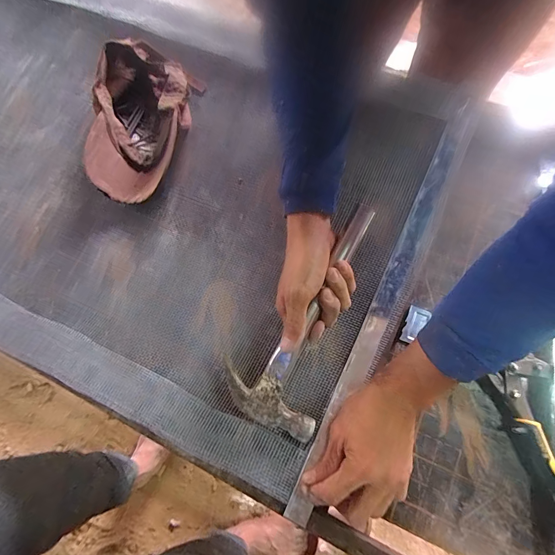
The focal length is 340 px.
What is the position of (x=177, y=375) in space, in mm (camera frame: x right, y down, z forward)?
(-131, 127, 441)

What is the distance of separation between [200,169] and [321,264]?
0.293m

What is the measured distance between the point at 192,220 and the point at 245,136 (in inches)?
6.52

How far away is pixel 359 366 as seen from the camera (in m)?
0.418

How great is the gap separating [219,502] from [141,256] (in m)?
0.777

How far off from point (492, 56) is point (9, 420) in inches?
57.08

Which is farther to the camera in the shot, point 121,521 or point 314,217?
point 121,521

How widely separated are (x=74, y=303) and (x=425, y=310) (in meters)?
0.493

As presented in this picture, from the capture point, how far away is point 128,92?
1.850 feet

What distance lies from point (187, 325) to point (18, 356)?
214 mm

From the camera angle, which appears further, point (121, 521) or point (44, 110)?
point (121, 521)

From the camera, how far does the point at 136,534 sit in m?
0.912

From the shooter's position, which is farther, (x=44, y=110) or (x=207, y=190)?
(x=44, y=110)

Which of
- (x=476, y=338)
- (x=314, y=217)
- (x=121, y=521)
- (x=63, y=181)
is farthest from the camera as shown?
(x=121, y=521)

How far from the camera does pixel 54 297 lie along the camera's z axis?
0.489 m

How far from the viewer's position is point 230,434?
1.341 ft

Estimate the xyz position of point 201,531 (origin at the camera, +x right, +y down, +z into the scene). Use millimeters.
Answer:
(-206, 682, 909)

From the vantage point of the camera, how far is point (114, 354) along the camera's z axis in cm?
44.9

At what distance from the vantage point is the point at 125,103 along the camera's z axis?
22.06 inches

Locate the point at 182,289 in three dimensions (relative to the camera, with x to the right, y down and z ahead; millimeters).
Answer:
(-138, 17, 487)

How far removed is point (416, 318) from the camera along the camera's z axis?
17.84 inches

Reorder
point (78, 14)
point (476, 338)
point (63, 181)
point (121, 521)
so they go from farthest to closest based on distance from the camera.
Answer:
point (121, 521) > point (78, 14) > point (63, 181) > point (476, 338)

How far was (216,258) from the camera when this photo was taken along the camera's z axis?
19.56 inches
